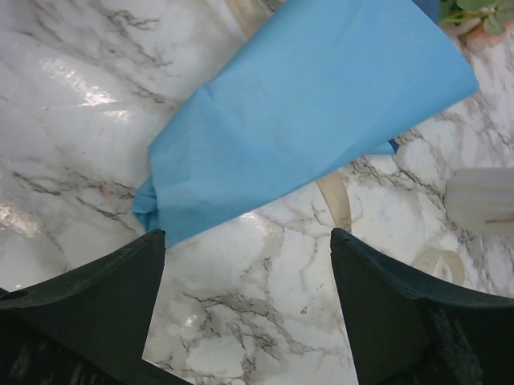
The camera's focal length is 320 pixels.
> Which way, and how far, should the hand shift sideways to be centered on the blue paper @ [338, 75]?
right: 0.070 m
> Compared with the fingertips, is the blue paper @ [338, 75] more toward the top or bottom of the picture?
top
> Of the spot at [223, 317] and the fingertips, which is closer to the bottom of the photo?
the spot at [223, 317]
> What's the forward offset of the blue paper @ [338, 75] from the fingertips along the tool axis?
about 0.151 m
